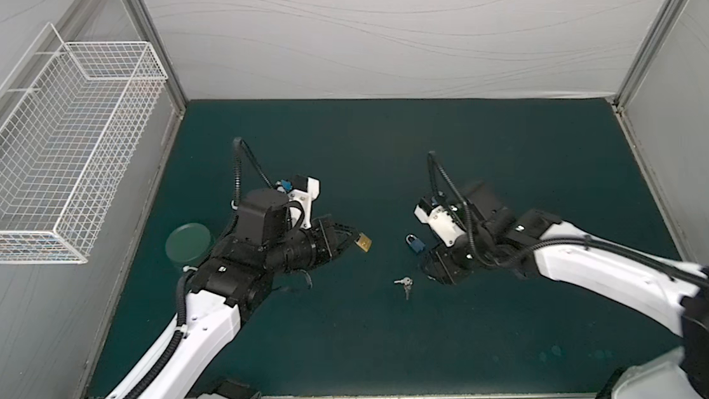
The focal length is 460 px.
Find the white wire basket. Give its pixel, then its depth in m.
(38, 176), 0.698 m
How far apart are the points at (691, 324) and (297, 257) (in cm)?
47.8
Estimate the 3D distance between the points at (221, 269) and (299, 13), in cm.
66.4
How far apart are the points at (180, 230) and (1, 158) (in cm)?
30.3
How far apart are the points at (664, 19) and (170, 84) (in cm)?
120.5
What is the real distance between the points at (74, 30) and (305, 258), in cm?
56.6
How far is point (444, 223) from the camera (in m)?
0.785
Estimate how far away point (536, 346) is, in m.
0.840
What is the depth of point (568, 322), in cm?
87.2
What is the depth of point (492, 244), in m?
0.655
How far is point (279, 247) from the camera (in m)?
0.659
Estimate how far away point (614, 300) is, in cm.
53.8
